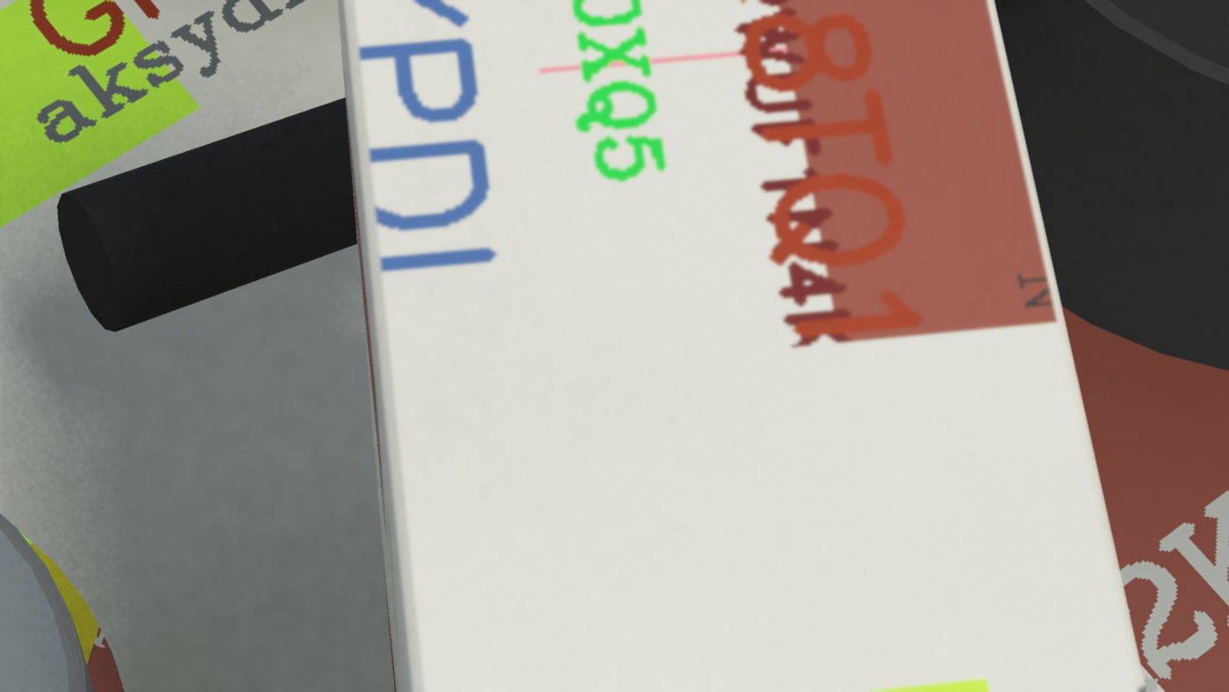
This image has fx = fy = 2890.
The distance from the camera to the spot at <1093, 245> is 53.9 centimetres.
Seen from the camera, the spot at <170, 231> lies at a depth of 42.4 centimetres.
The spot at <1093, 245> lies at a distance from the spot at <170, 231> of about 19.2 centimetres.
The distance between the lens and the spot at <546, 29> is 23.2 centimetres.
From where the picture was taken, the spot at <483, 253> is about 22.3 centimetres away.
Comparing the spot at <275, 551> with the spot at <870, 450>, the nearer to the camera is the spot at <870, 450>.
